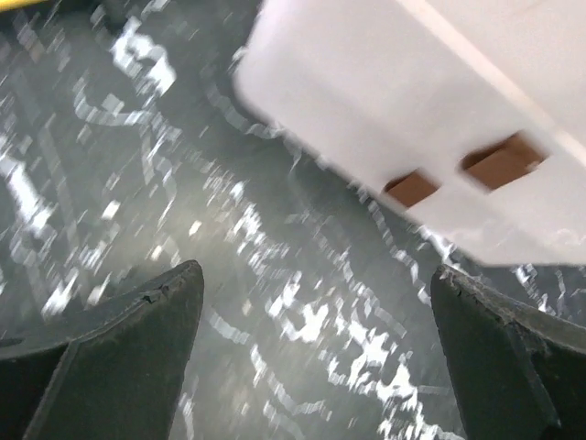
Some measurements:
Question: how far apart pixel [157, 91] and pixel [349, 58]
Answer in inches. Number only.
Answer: 5.4

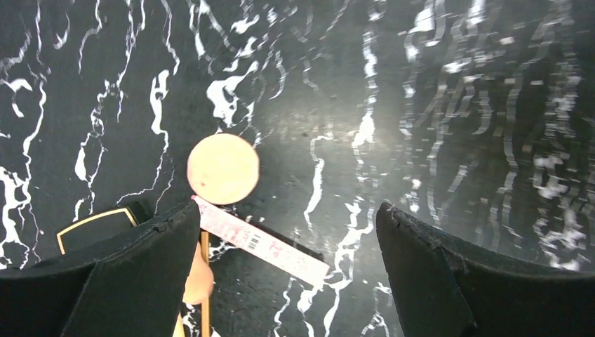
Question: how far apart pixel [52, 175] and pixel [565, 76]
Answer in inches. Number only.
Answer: 18.3

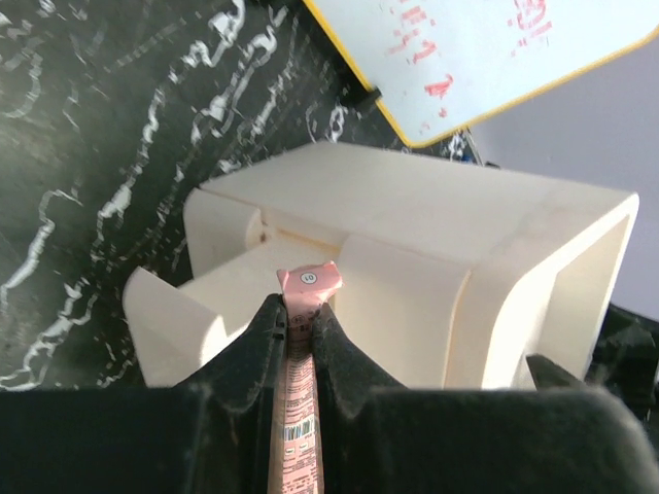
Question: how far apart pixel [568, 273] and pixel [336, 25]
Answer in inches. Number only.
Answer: 11.3

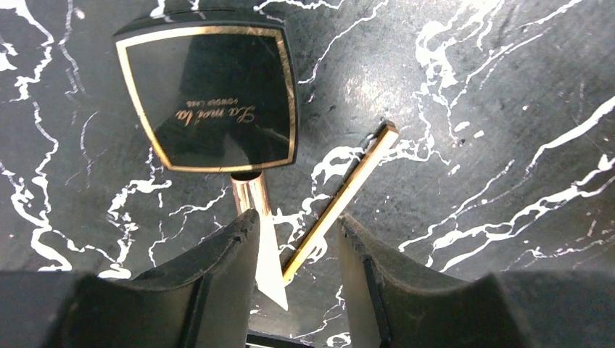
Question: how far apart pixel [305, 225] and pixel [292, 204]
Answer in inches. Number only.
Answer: 0.8

